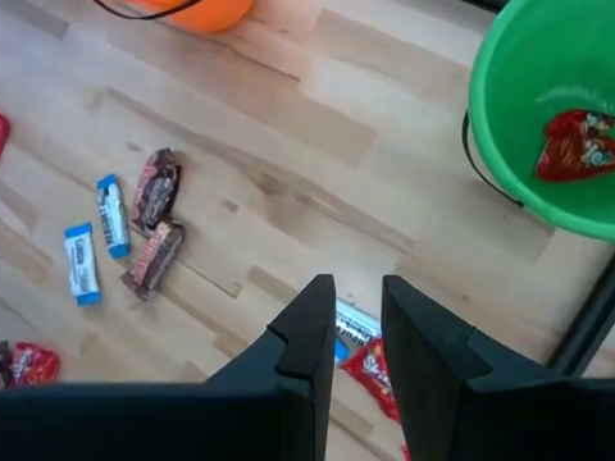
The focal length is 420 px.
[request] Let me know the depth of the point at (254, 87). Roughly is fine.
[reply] approximately 44 cm
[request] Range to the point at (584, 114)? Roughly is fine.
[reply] approximately 30 cm
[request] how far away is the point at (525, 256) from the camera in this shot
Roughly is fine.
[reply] approximately 35 cm
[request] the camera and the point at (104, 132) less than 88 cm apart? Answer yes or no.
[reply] yes
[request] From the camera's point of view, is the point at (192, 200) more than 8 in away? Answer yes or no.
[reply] yes
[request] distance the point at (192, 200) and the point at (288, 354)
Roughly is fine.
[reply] approximately 42 cm
